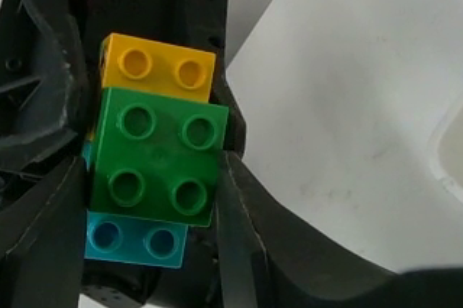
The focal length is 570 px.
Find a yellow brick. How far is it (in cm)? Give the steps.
Pixel: (133, 64)
Endpoints: (101, 59), (211, 75)
Span in pixels = √((211 - 101)² + (75 - 59)²) = 111 px
True span ≈ 3.2 cm
Distance from the camera = focal length · true span / span in pixels = 570 · 3.2 / 111 = 16.4 cm
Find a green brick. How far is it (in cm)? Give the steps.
Pixel: (156, 143)
Endpoints: (146, 218), (165, 97)
Span in pixels = √((165 - 146)² + (218 - 97)²) = 122 px
True span ≈ 3.1 cm
Distance from the camera = focal length · true span / span in pixels = 570 · 3.1 / 122 = 14.5 cm
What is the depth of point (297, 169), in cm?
46.7
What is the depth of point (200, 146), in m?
0.145
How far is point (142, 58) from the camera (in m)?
0.162
